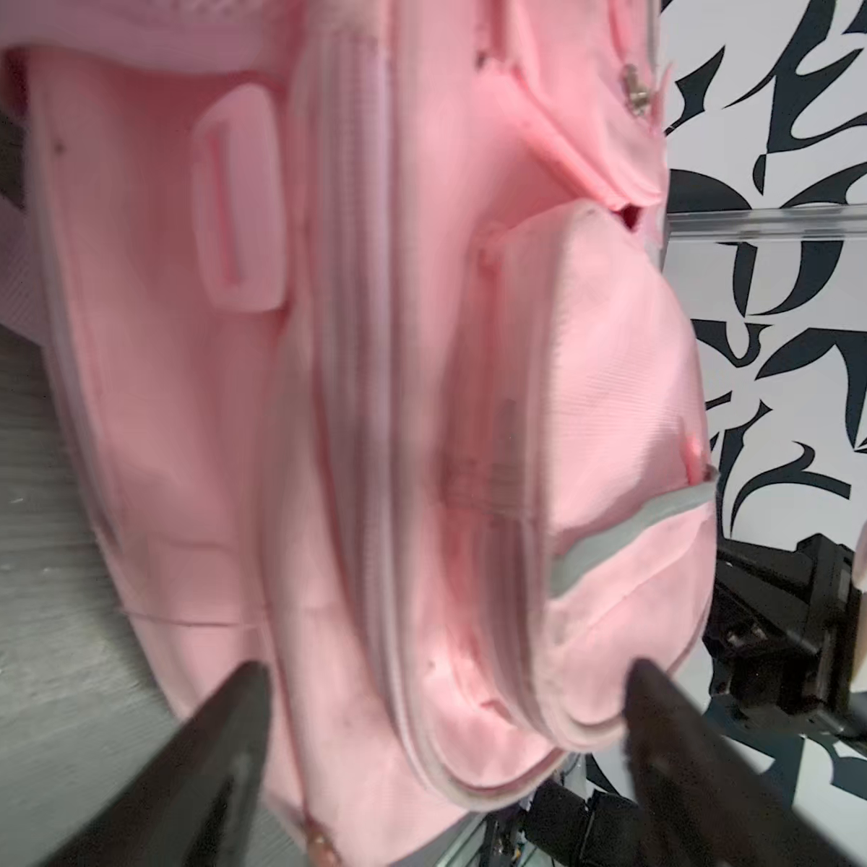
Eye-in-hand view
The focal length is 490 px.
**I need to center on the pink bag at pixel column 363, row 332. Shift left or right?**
Left!

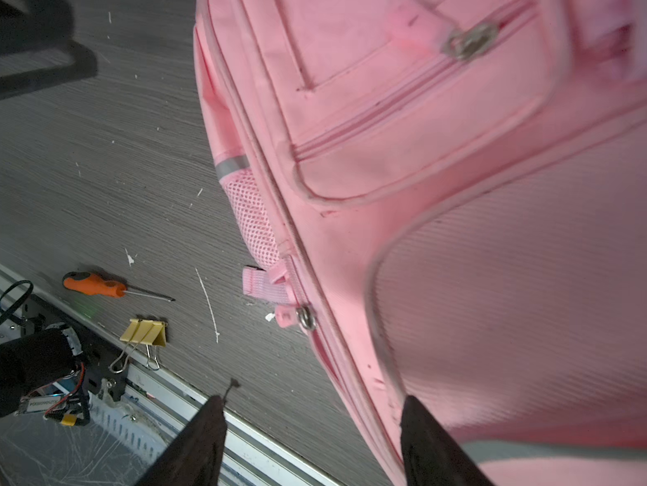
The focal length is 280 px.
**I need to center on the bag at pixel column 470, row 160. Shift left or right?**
Right!

